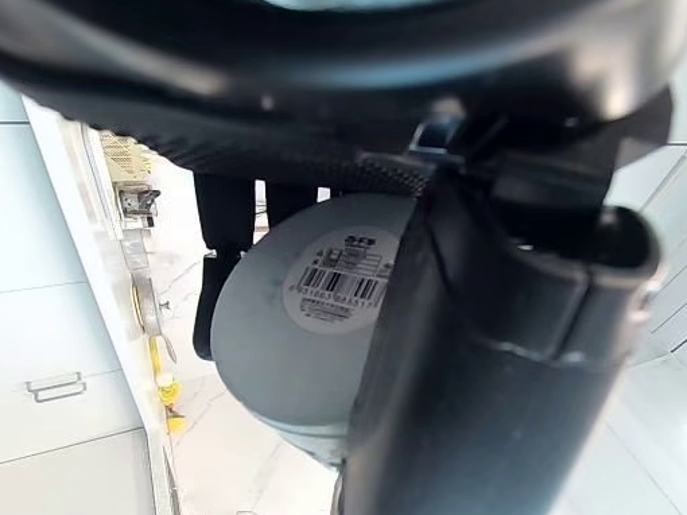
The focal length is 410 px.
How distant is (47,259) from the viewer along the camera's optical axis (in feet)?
3.309

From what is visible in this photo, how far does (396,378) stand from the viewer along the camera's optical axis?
0.057 meters

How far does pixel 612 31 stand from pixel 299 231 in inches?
3.34

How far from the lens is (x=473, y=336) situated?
4.8 cm

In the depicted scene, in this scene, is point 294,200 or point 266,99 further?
point 294,200

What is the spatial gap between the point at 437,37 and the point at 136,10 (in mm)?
32

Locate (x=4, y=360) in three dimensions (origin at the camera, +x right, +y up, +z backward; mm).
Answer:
(-928, -285, -1148)

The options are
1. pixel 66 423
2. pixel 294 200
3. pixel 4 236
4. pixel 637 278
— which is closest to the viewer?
pixel 637 278

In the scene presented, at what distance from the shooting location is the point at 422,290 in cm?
5.3

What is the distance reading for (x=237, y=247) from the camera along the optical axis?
0.140 meters

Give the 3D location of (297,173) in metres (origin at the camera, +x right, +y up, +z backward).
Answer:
(-0.011, 0.020, -0.097)

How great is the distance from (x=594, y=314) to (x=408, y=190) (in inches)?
2.59

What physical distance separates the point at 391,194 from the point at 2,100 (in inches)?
37.69

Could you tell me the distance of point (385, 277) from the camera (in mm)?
96

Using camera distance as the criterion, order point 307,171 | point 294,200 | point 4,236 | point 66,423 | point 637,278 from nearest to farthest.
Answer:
1. point 637,278
2. point 307,171
3. point 294,200
4. point 4,236
5. point 66,423

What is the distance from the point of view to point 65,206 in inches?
36.00

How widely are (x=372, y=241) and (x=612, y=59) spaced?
0.213 ft

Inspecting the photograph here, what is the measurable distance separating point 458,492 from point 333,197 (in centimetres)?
8.5

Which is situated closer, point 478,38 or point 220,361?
point 478,38

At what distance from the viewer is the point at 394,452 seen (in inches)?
2.28

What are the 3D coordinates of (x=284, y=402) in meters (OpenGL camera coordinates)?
(-0.013, -0.032, -0.090)

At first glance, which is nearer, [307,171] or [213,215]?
[307,171]

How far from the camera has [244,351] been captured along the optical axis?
0.102m
